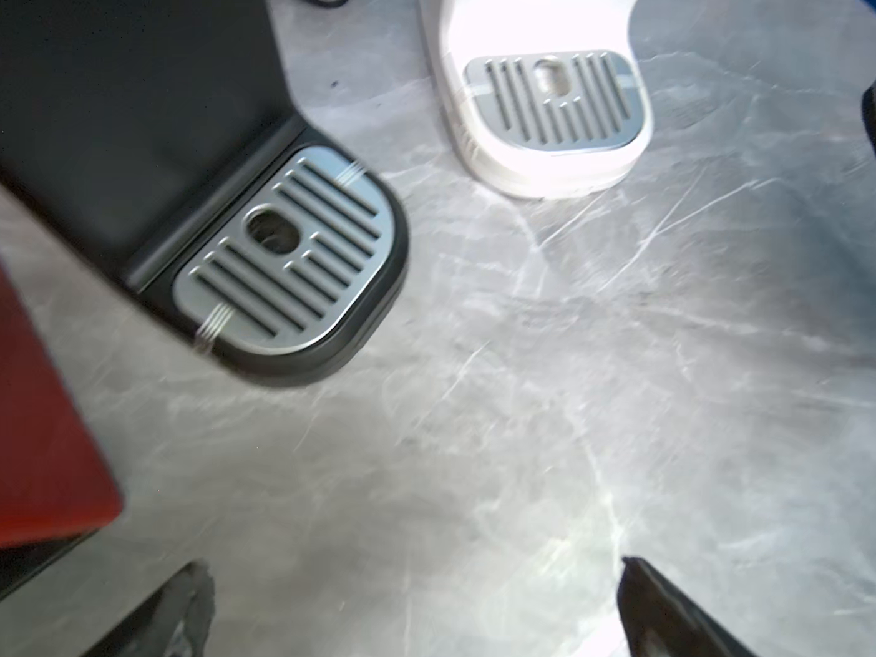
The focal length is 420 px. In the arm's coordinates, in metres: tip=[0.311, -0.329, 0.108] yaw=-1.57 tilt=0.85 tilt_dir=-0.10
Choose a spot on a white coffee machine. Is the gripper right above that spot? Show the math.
White coffee machine: at (528, 48)
Going straight down, the gripper lands at: (394, 554)
Error right in the image ≈ 0.073 m
Error up in the image ≈ 0.257 m
Image right, in the arm's axes = (cos(yaw), sin(yaw)) = (cos(-1.57), sin(-1.57)) = (0.001, -1.000)
Image up, in the arm's axes = (-sin(yaw), cos(yaw)) = (1.000, 0.001)
Move = error right × image right + error up × image up = 0.073 × (0.001, -1.000) + 0.257 × (1.000, 0.001) = (0.257, -0.073) m
Target = tip + move = (0.311, -0.329) + (0.257, -0.073) = (0.568, -0.402) m
Length of the move = √(0.257² + (-0.073)²) = 0.267 m
Lined up (within 0.02 m)? 0.267 ≥ 0.02, so no
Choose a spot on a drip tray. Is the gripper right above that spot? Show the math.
Drip tray: at (553, 103)
Going straight down, the gripper lands at: (394, 554)
Error right in the image ≈ 0.085 m
Error up in the image ≈ 0.219 m
Image right, in the arm's axes = (cos(yaw), sin(yaw)) = (cos(-1.57), sin(-1.57)) = (0.001, -1.000)
Image up, in the arm's axes = (-sin(yaw), cos(yaw)) = (1.000, 0.001)
Move = error right × image right + error up × image up = 0.085 × (0.001, -1.000) + 0.219 × (1.000, 0.001) = (0.219, -0.085) m
Target = tip + move = (0.311, -0.329) + (0.219, -0.085) = (0.530, -0.414) m
Length of the move = √(0.219² + (-0.085)²) = 0.235 m
Lined up (within 0.02 m)? 0.235 ≥ 0.02, so no
